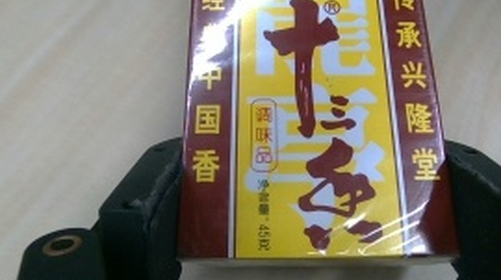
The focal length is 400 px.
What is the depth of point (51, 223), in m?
0.12
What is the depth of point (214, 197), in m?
0.08
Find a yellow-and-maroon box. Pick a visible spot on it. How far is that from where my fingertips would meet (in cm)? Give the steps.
Where the fingertips would meet: pixel (309, 167), depth: about 11.4 cm
Yellow-and-maroon box: pixel (316, 182), depth: about 7.7 cm
Ahead = object depth - fingertip depth = 7.7 - 11.4 = -3.7 cm
Right of the fingertips: about -0.2 cm
Down from the fingertips: about 0.0 cm
Distance = sqrt(ahead^2 + right^2 + down^2) = sqrt((-3.7)^2 + (-0.2)^2 + 0.0^2) = 3.7 cm
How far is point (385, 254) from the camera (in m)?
0.07
